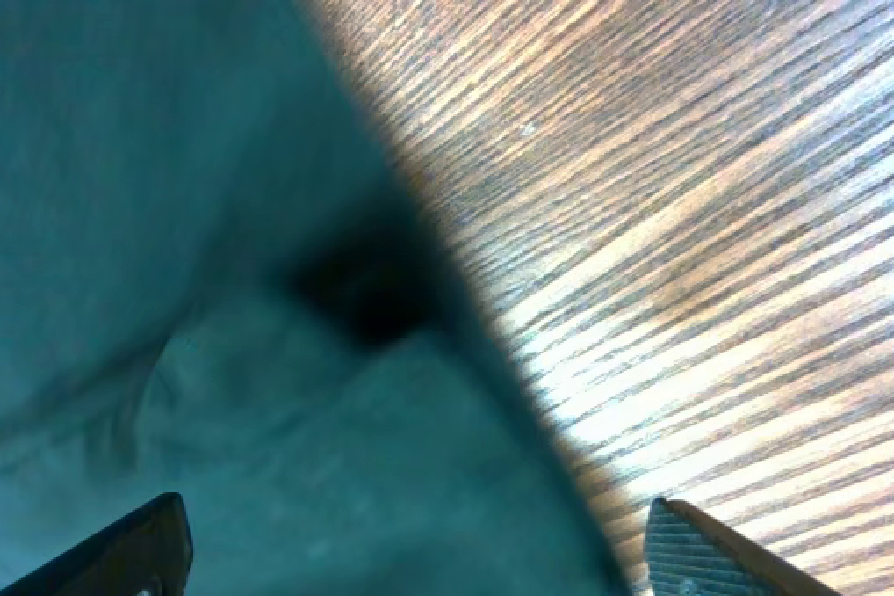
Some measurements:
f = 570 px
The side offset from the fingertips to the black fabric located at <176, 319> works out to 0.06 m left.
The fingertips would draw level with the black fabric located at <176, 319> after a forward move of 0.06 m.
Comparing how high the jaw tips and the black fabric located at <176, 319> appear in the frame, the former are lower.
